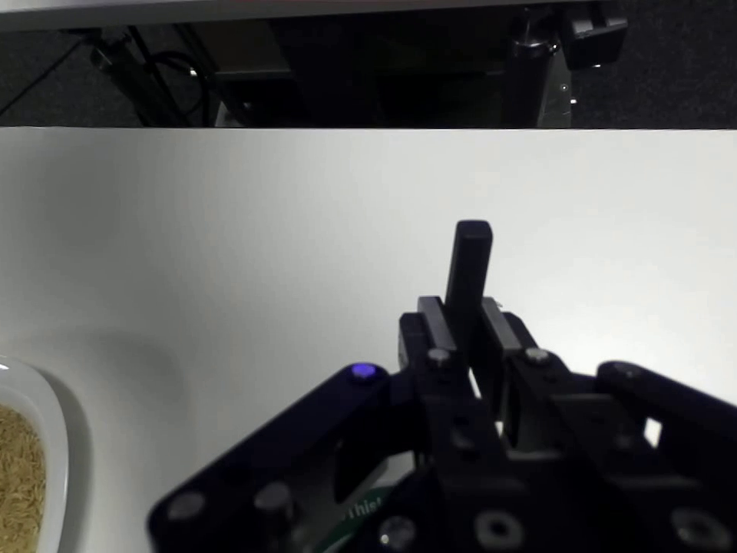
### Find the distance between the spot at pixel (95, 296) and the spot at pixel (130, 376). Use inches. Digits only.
2.8

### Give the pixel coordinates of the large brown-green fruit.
not visible

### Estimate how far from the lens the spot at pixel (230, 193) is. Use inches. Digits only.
15.4

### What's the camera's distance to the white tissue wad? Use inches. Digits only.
not in this picture

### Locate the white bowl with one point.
(57, 453)

